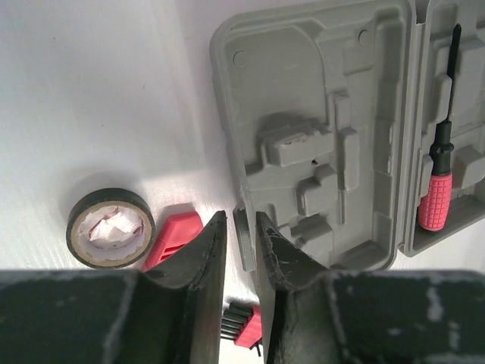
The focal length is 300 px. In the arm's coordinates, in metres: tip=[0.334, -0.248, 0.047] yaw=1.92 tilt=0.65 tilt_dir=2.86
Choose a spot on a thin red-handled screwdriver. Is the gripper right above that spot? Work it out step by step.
Thin red-handled screwdriver: at (435, 201)
Where the gripper would land: (217, 194)
Gap right in the picture: about 0.181 m
Gap up in the picture: about -0.031 m
Picture right, in the arm's axes = (cos(yaw), sin(yaw)) = (cos(1.92), sin(1.92)) = (-0.342, 0.940)
Picture up, in the arm's axes = (-sin(yaw), cos(yaw)) = (-0.940, -0.342)
Move = gap right * picture right + gap up * picture up = 0.181 * (-0.342, 0.940) + (-0.031) * (-0.940, -0.342) = (-0.033, 0.181) m
Target = tip + move = (0.334, -0.248) + (-0.033, 0.181) = (0.301, -0.067) m
Length of the move = sqrt((-0.033)^2 + 0.181^2) = 0.184 m
Lined up (within 0.02 m)? 0.184 >= 0.02, so no
